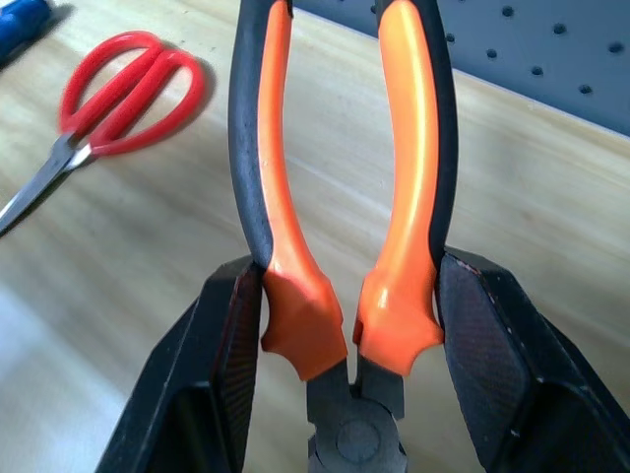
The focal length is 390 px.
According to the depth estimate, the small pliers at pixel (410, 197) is 0.088 m from the camera.
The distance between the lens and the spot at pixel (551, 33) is 0.189 m.
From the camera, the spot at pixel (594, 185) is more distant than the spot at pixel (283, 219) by 0.102 m.
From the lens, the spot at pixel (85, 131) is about 0.227 m away.
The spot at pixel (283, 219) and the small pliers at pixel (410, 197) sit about 0.029 m from each other.
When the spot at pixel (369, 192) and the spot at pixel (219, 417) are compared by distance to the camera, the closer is the spot at pixel (219, 417).
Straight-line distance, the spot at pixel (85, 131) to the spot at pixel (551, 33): 0.258 m.
